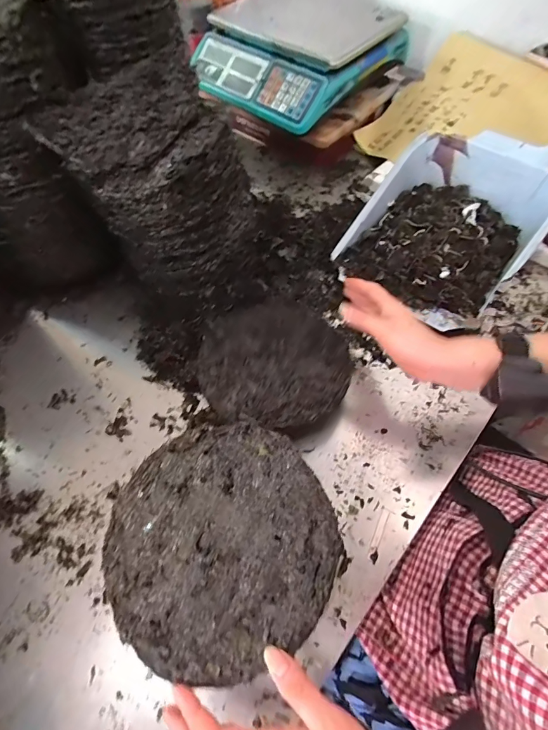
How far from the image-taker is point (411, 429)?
1.631 feet

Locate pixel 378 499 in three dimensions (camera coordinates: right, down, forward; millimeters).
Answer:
(124, 159, 454)

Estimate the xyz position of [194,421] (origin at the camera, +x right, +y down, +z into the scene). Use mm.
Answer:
(-107, 75, 514)

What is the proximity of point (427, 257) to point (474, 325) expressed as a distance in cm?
12.1

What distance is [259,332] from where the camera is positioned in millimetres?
530

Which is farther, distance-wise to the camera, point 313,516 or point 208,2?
point 208,2

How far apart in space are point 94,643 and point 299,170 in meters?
0.818

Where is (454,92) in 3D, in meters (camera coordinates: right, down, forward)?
(0.347, -0.524, 0.738)

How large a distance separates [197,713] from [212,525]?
4.80 inches

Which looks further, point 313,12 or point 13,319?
point 313,12

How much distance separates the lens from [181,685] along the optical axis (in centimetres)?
27.4

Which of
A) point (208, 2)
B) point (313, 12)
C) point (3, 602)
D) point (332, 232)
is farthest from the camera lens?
point (208, 2)

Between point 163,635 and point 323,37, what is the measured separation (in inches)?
39.23

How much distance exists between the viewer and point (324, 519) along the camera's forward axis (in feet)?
1.095

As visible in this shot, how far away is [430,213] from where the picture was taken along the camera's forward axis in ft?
1.969

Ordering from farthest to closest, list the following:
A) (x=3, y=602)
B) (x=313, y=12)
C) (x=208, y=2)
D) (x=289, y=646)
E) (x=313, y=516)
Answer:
(x=208, y=2) > (x=313, y=12) > (x=3, y=602) > (x=313, y=516) > (x=289, y=646)

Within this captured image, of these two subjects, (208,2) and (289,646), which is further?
(208,2)

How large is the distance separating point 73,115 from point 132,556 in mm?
470

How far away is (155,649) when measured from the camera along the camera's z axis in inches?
11.33

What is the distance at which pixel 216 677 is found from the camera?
0.277m

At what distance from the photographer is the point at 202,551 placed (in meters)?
0.323

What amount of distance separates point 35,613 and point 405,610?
1.298 feet

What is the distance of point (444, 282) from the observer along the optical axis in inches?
22.26
